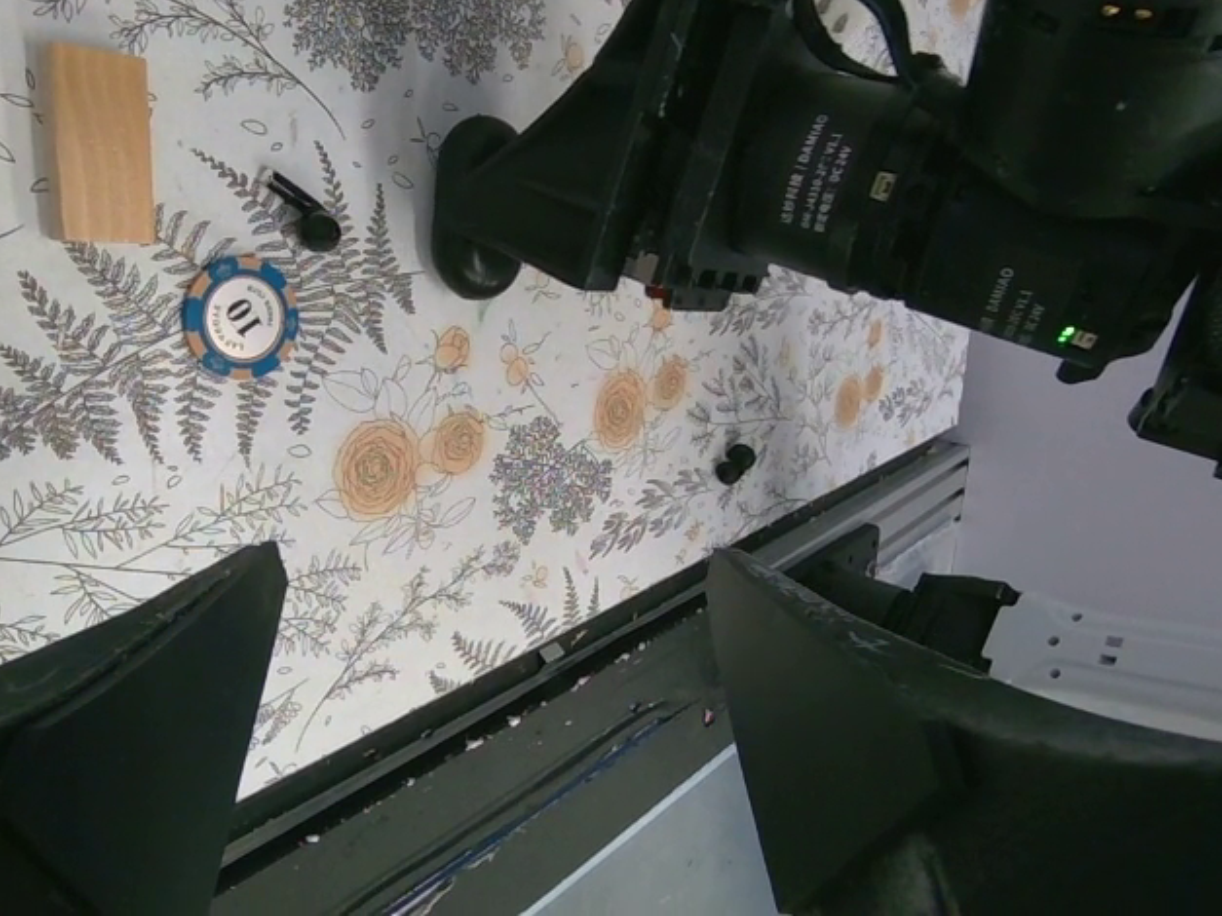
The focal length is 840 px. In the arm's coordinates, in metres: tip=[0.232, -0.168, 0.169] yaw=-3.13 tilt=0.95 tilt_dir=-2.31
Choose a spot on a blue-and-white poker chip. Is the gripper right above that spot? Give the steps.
Blue-and-white poker chip: pixel (242, 301)
Where the gripper would land: (144, 428)
Error right in the picture ≈ 0.033 m
Error up in the picture ≈ 0.039 m
Picture right, in the arm's axes = (cos(yaw), sin(yaw)) = (cos(-3.13), sin(-3.13)) = (-1.000, -0.012)
Picture up, in the arm's axes = (-sin(yaw), cos(yaw)) = (0.012, -1.000)
Move = error right × picture right + error up × picture up = 0.033 × (-1.000, -0.012) + 0.039 × (0.012, -1.000) = (-0.033, -0.039) m
New position = tip + move = (0.232, -0.168) + (-0.033, -0.039) = (0.199, -0.207) m
Distance to move = √((-0.033)² + (-0.039)²) = 0.051 m
Lined up (within 0.02 m)? 0.051 ≥ 0.02, so no
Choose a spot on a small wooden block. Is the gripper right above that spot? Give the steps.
Small wooden block: pixel (100, 78)
Where the gripper would land: (144, 428)
Error right in the picture ≈ -0.009 m
Error up in the picture ≈ 0.099 m
Picture right, in the arm's axes = (cos(yaw), sin(yaw)) = (cos(-3.13), sin(-3.13)) = (-1.000, -0.012)
Picture up, in the arm's axes = (-sin(yaw), cos(yaw)) = (0.012, -1.000)
Move = error right × picture right + error up × picture up = -0.009 × (-1.000, -0.012) + 0.099 × (0.012, -1.000) = (0.010, -0.099) m
New position = tip + move = (0.232, -0.168) + (0.010, -0.099) = (0.242, -0.267) m
Distance to move = √(0.010² + (-0.099)²) = 0.100 m
Lined up (within 0.02 m)? 0.100 ≥ 0.02, so no
